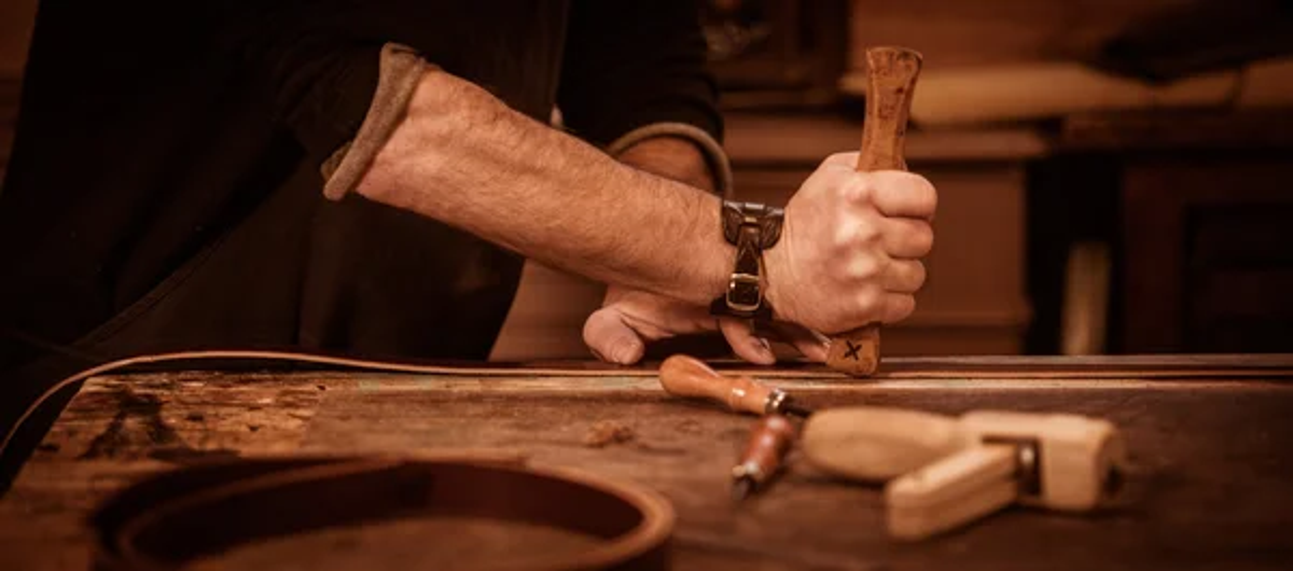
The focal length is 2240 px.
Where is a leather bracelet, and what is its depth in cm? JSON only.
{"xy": [748, 257], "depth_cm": 137.7}
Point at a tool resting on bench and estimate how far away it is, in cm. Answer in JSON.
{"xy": [968, 460], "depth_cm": 99.5}
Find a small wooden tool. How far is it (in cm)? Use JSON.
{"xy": [878, 156], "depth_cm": 130.6}
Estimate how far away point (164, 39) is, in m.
1.477
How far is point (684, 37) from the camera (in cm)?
172.6
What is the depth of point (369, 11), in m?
1.383
